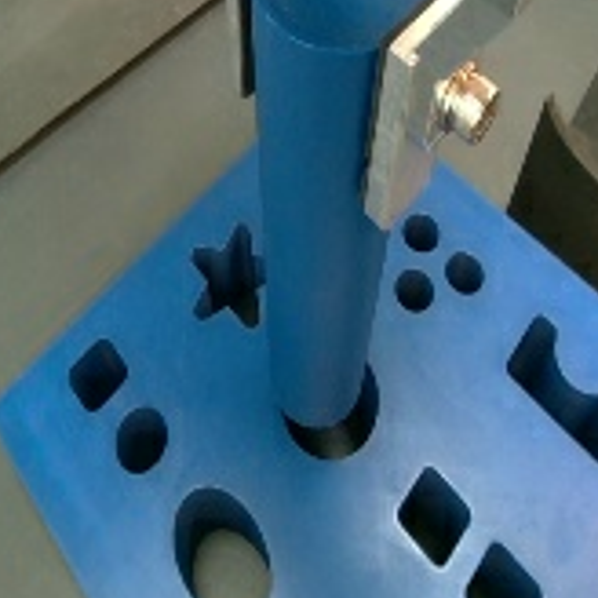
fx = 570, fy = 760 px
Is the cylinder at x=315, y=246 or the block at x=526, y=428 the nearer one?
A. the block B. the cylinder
B
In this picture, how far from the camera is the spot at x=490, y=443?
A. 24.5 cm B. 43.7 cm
A
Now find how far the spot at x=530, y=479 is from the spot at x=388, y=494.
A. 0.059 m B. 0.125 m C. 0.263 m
A
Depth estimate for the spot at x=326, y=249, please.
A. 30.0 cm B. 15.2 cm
B
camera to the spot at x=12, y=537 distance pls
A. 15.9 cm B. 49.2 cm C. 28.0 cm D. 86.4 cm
C
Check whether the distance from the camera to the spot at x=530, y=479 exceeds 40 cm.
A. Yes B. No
B
